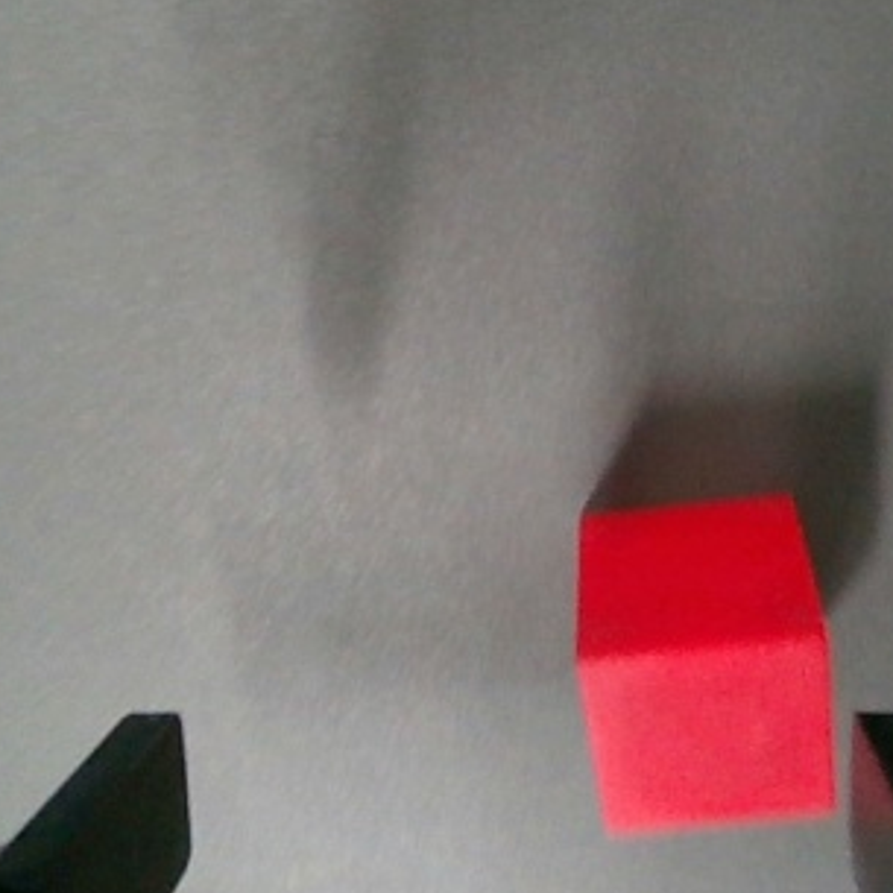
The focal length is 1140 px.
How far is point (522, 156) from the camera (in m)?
0.160
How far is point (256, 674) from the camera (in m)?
0.205
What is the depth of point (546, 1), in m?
0.150
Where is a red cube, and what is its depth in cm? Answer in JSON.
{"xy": [701, 636], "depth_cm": 15.7}
